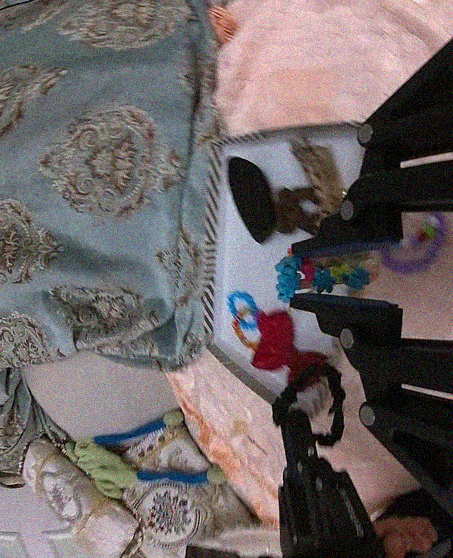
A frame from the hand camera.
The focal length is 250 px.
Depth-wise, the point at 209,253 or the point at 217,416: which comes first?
Of the point at 209,253 and the point at 217,416, the shallower in depth is the point at 209,253.
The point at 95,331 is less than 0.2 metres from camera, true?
nope
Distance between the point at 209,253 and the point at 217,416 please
Straight-line distance, the point at 209,253 to the point at 217,416: 0.38 metres.
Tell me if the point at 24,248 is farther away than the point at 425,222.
yep
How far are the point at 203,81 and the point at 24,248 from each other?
The distance separating the point at 203,81 and the point at 24,248 is roughly 0.43 metres.
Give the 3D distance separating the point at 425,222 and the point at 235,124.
The real-world distance between the point at 425,222 and the point at 235,124 is approximately 0.29 metres.
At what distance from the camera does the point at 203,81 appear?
The scene depth at the point at 203,81 is 0.31 metres.
